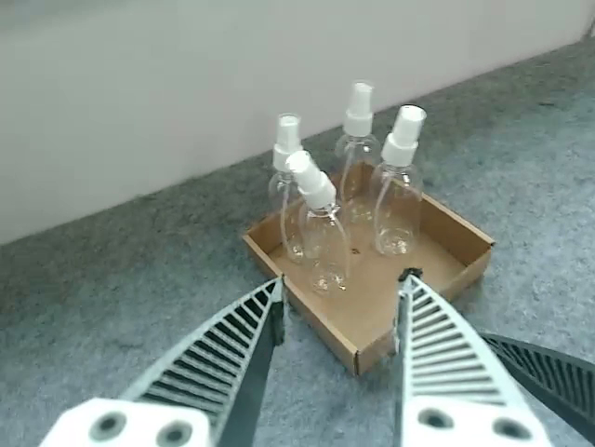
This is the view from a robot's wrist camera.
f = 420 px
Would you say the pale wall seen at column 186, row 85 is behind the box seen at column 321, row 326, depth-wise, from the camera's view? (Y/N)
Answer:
Y
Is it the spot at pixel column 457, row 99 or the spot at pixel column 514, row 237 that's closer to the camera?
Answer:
the spot at pixel column 514, row 237
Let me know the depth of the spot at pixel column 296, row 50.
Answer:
around 17.8 inches
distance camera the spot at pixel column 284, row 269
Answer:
around 15.6 inches
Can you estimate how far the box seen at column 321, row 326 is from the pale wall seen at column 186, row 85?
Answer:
around 11.0 inches
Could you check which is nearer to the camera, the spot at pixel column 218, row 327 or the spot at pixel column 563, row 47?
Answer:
the spot at pixel column 218, row 327
